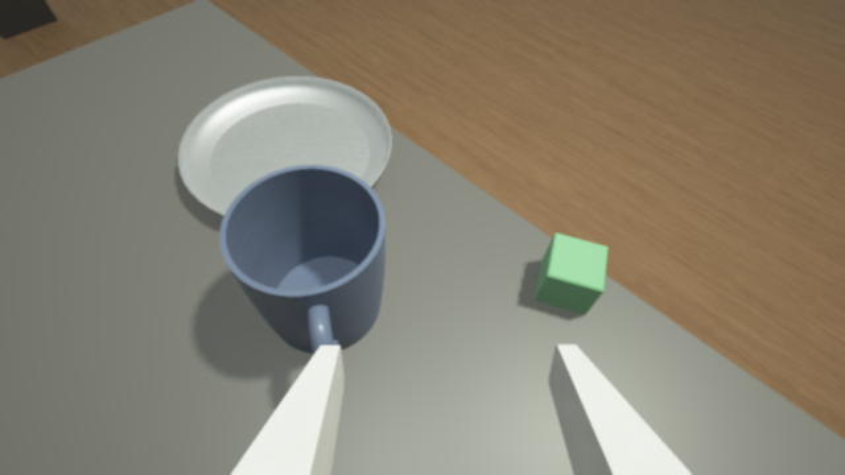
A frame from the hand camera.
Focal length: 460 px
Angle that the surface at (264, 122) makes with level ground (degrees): 0
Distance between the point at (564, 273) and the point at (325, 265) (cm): 15.3
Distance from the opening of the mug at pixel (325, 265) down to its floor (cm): 8.1
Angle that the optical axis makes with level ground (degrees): 55
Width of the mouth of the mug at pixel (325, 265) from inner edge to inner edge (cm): 7.4
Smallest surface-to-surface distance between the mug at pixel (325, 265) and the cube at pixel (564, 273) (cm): 9.7
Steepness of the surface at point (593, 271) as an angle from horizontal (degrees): 0
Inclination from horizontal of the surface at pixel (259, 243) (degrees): 87
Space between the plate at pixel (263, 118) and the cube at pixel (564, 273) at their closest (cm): 12.8
